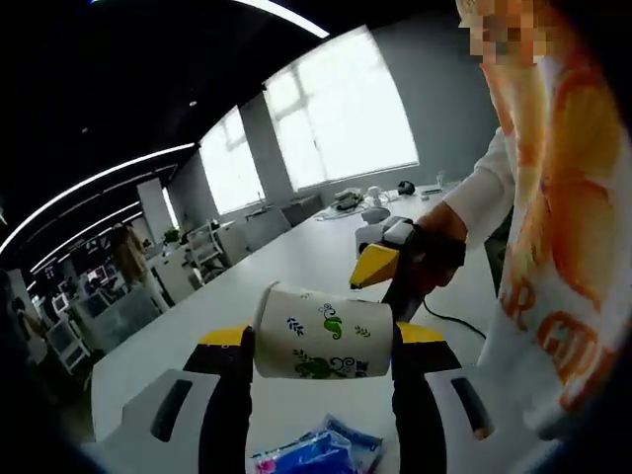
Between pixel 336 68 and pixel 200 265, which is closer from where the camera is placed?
pixel 336 68

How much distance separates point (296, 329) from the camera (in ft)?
0.345

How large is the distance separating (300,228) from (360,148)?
1414 mm

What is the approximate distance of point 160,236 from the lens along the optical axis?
433.0 cm

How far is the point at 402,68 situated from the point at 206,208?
477.1 cm

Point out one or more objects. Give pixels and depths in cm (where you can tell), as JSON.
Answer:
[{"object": "blue plastic packet", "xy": [318, 455]}, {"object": "white table", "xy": [296, 272], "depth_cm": 80.3}, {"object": "paper cup", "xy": [323, 333], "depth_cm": 10.4}]

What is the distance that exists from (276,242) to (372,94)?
6.251 feet

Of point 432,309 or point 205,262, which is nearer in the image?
point 432,309

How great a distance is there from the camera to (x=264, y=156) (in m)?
2.988

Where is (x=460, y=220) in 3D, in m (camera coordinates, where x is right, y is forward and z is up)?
(0.178, 0.226, 0.018)

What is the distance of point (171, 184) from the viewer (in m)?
5.084

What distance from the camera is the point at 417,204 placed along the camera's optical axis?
45.27 inches

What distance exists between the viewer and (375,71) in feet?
5.667

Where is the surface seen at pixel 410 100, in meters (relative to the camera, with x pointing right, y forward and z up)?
(0.906, 1.682, 1.379)

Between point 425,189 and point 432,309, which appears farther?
point 425,189

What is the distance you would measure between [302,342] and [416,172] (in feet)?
7.472

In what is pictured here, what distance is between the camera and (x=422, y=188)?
1514 mm

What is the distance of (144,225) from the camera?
4.087 m
